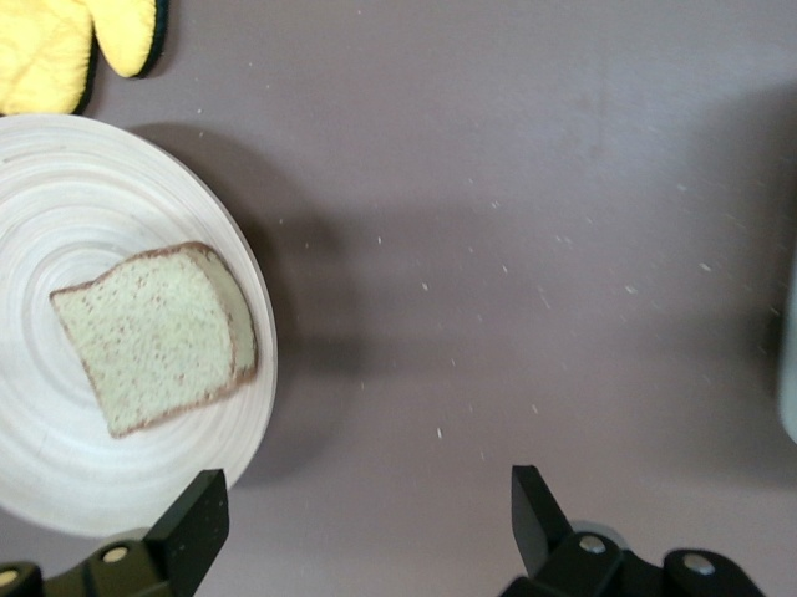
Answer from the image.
<question>The plate at pixel (92, 195) — how much sideways and how much up or down to line up?</question>
<answer>20.5 centimeters left, 11.3 centimeters up.</answer>
<question>The bread is on the left or the right of the end effector?</question>
<answer>Left.</answer>
<question>I need the approach-axis distance from the fingertips to the plate at pixel (92, 195).</question>
<answer>Approx. 19.0 centimeters.</answer>
<question>What's the camera depth reading for the bread?</question>
<answer>Approx. 31.7 centimeters.</answer>
<question>In the gripper's frame of reference, is the bread up or down from the jaws' axis, and how much?</question>
<answer>2.2 centimeters up.</answer>
